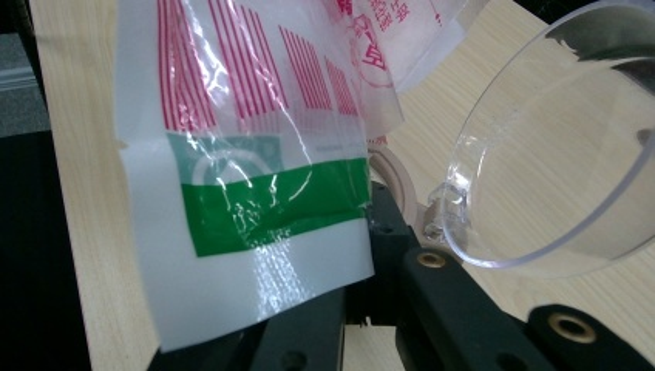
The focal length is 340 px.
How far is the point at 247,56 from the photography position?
6.8 cm

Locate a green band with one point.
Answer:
[271,204]

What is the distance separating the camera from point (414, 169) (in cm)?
28.1

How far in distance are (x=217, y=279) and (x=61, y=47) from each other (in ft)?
1.233

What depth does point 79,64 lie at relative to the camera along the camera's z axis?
1.002 feet

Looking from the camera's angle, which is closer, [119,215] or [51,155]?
[119,215]

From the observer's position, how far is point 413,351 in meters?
0.071

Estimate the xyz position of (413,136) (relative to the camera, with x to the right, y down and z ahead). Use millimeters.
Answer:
(78, -44, 303)

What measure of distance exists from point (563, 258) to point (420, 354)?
0.039 m

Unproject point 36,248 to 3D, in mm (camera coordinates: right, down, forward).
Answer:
(-255, 55, 292)

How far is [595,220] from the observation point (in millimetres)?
66

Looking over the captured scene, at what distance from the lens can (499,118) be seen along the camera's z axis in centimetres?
13.1

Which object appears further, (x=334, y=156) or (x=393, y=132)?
(x=393, y=132)

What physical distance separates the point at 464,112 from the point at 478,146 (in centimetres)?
22.0

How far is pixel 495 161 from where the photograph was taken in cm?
13.6

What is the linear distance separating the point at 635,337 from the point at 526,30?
0.395 metres

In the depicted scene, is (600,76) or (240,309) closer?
(240,309)

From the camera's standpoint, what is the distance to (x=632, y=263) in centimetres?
25.5
